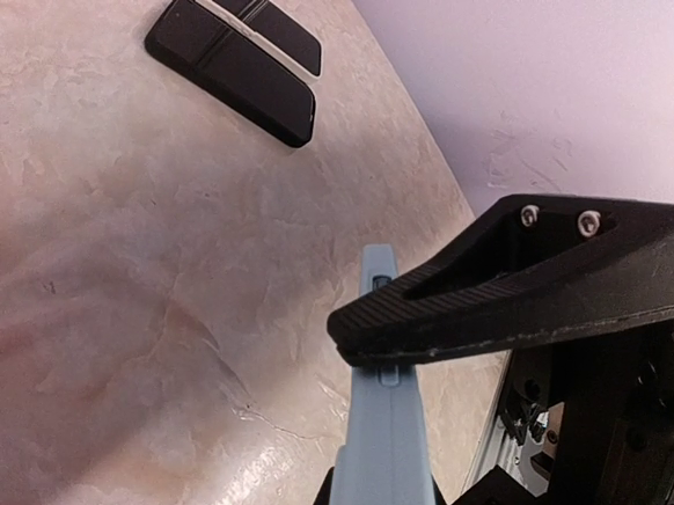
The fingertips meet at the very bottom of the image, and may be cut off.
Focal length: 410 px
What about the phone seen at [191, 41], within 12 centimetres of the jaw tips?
No
